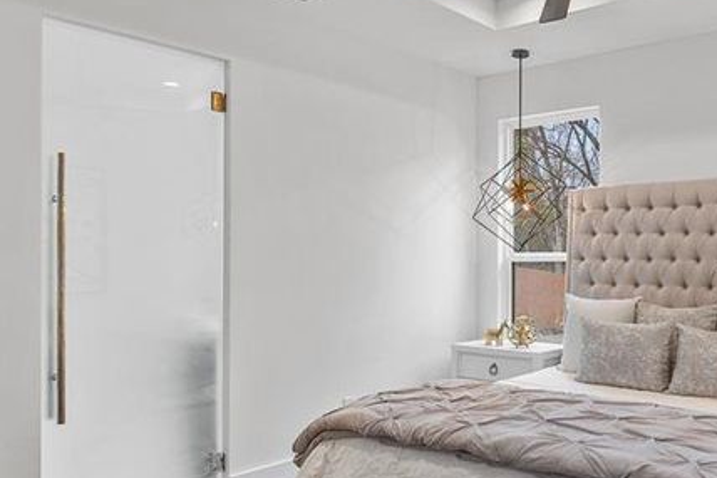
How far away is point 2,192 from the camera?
11.0 ft

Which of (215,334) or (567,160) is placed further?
(567,160)

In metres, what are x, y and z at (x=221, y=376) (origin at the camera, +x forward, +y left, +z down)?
(4.07, 0.69, 0.73)

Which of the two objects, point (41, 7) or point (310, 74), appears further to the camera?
point (310, 74)

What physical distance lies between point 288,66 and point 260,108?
1.09 ft

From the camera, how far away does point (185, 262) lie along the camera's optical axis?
13.1 ft

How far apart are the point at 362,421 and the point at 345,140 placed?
2.23 metres

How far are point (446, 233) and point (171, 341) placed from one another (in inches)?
83.7

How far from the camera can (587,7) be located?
3845 mm

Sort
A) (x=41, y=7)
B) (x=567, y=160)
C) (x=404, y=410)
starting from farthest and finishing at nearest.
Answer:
(x=567, y=160)
(x=41, y=7)
(x=404, y=410)

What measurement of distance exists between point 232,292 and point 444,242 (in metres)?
1.75

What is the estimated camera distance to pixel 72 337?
3580 mm

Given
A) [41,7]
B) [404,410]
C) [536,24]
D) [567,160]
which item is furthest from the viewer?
[567,160]

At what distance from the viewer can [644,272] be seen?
4.14m

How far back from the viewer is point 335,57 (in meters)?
4.59

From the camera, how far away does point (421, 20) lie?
170 inches

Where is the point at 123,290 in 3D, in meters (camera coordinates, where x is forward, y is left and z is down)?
(3.76, 1.07, 0.25)

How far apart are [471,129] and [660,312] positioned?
2.29 metres

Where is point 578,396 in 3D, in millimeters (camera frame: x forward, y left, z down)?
(2863, -907, 652)

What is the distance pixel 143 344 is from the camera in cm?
383

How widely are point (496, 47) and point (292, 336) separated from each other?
2.26 metres

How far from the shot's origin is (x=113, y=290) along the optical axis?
3722 mm
